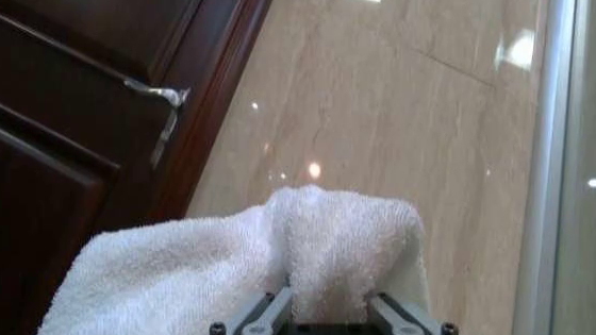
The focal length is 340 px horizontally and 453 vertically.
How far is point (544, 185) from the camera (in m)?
0.56
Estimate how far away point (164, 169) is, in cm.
54.8
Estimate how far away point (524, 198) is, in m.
0.58
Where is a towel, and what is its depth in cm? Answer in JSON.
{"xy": [227, 273], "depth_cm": 19.1}
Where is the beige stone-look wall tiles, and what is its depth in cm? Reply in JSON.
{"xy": [407, 102], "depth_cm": 62.1}
